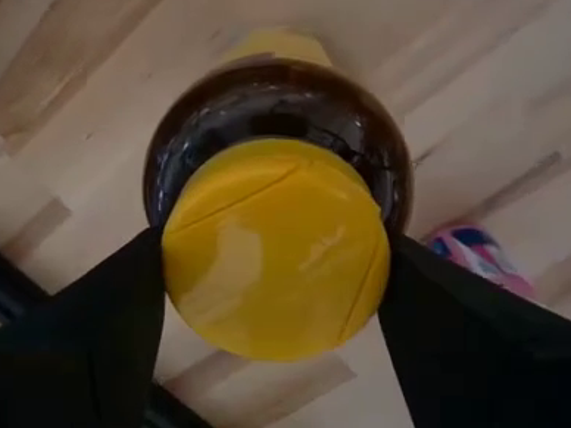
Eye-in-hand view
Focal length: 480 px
[INFO] the yellow lid seen at (275, 243) distance from viewpoint: 88 mm
[INFO] the yellow lid seen at (275, 243) width (real): 42 mm
